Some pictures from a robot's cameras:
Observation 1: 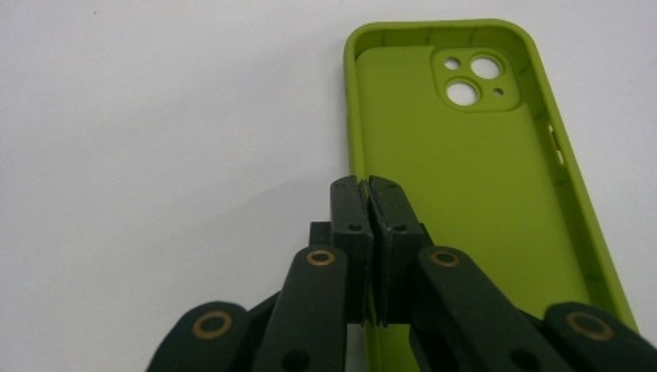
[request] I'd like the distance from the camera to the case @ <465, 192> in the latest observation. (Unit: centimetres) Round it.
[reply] 11
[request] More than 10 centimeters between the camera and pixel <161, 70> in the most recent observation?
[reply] yes
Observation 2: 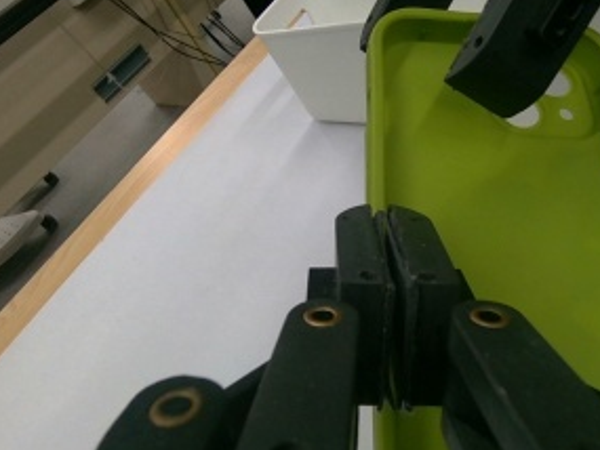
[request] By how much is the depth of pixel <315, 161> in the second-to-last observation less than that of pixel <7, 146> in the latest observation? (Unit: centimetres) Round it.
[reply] 118
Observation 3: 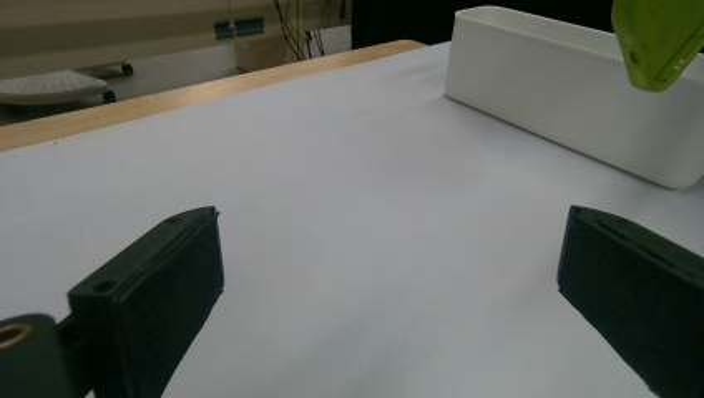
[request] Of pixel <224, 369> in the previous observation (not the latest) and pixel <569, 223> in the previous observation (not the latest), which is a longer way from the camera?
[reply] pixel <224, 369> in the previous observation (not the latest)
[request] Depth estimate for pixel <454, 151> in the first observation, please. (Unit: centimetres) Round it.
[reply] 12
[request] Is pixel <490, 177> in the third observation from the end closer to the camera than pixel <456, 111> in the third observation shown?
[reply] yes
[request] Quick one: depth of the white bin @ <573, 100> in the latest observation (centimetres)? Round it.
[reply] 34
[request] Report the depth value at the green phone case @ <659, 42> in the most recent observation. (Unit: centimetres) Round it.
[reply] 20
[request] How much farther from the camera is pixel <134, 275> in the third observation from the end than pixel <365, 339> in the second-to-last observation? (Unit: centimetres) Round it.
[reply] 3
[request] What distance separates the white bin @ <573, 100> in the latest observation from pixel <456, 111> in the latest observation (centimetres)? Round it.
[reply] 12
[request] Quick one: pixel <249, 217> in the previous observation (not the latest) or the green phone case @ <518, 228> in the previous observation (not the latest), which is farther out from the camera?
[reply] pixel <249, 217> in the previous observation (not the latest)
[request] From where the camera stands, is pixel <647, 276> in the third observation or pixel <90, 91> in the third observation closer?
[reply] pixel <647, 276> in the third observation
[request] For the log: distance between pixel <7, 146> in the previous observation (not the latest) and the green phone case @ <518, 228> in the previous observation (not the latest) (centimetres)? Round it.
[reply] 150
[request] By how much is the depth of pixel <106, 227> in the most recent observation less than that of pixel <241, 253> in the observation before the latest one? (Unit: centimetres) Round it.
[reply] 10
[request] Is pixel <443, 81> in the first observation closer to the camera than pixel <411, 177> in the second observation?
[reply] no
